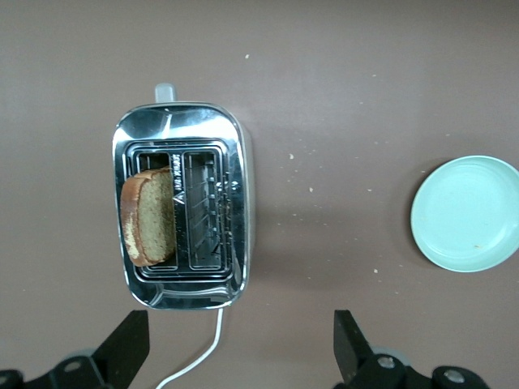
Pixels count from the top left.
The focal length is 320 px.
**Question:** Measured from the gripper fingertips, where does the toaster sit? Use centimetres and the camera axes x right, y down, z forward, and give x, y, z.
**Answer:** (-6.6, -12.9, 18.4)

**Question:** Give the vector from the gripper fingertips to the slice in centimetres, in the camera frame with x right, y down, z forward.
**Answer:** (-11.3, -6.6, 17.3)

